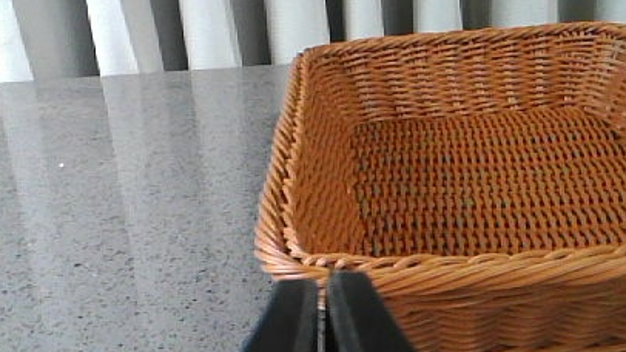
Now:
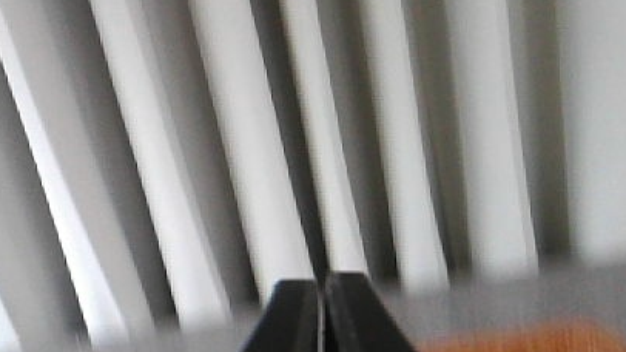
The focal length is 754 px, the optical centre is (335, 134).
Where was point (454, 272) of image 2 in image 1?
hidden
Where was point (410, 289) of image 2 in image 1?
hidden
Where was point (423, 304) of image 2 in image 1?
hidden
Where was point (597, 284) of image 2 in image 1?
hidden
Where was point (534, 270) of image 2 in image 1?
hidden
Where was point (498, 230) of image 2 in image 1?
[521, 1]
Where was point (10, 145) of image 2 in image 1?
out of view
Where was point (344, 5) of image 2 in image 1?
out of view
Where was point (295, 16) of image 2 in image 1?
out of view
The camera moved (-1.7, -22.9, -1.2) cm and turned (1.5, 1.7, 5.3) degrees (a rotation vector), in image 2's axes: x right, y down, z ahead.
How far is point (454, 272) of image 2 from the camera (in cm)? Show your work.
Same point in image 1: hidden, so can't triangulate
Estimated depth ≈ 80.6 cm
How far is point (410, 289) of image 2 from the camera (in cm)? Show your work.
Same point in image 1: hidden, so can't triangulate
Estimated depth ≈ 78.0 cm
